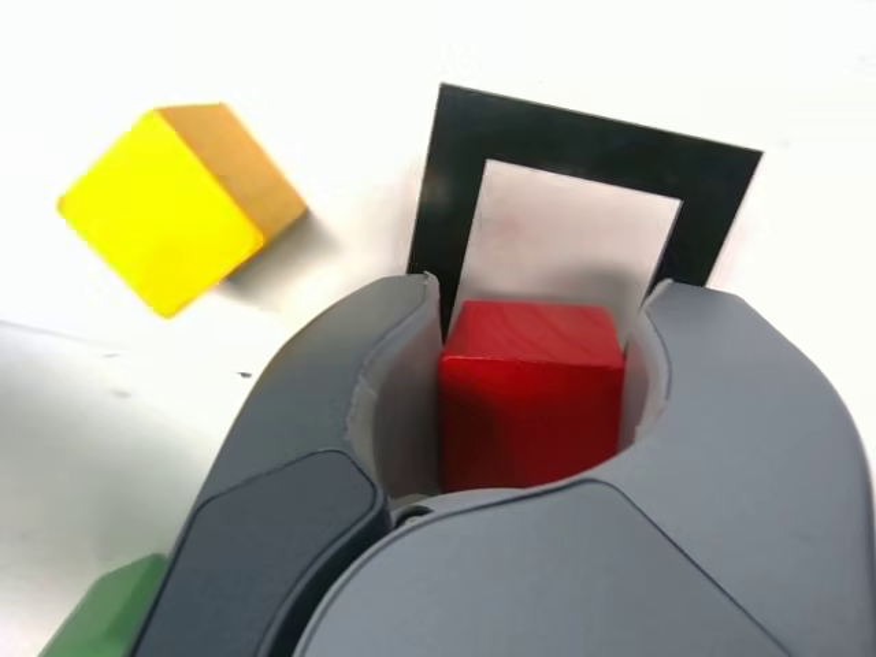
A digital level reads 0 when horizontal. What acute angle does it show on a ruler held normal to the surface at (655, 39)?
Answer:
about 90°
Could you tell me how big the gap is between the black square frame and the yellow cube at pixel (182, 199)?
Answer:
about 34 millimeters
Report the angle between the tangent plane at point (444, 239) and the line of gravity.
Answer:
about 90°
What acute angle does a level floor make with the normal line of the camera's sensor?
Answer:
about 65°
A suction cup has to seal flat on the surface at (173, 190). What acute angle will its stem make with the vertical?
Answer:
about 1°
